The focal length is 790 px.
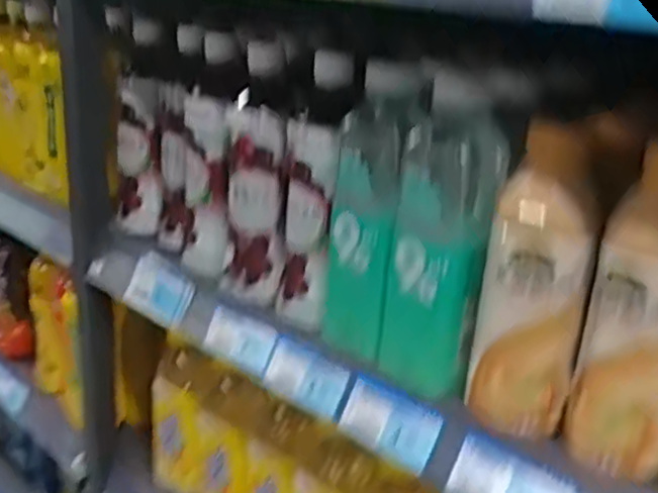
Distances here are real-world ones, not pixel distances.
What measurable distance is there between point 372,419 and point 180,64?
40.1 centimetres

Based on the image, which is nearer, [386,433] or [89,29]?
[386,433]

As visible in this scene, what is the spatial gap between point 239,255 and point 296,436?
172 millimetres

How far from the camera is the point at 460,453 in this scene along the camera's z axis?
0.523 meters

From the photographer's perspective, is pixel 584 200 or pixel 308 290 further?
pixel 308 290

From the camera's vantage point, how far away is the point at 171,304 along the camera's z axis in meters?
0.746

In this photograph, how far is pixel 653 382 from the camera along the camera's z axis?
0.468 meters

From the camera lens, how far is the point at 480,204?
52.7cm

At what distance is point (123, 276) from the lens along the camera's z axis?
812 mm

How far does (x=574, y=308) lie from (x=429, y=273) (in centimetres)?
9.8

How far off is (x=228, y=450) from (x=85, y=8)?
0.460 metres

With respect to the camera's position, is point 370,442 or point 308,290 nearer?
point 370,442

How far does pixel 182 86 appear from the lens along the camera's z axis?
75.1 cm

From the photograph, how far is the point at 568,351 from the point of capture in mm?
504

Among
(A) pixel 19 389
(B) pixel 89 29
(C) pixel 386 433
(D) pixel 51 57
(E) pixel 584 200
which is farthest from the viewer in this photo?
(A) pixel 19 389

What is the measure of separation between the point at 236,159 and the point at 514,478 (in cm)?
33.8

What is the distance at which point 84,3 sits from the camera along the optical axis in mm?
772

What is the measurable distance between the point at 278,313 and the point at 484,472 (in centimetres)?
23.3

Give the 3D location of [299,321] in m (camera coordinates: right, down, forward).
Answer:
(-0.024, 0.061, 0.643)

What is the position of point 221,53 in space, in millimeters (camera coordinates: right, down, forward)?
(-97, -176, 715)

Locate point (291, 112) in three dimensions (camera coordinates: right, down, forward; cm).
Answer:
(-3.0, -10.7, 62.8)

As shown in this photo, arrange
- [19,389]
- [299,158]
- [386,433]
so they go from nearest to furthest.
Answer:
1. [386,433]
2. [299,158]
3. [19,389]

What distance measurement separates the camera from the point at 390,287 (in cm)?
56.0
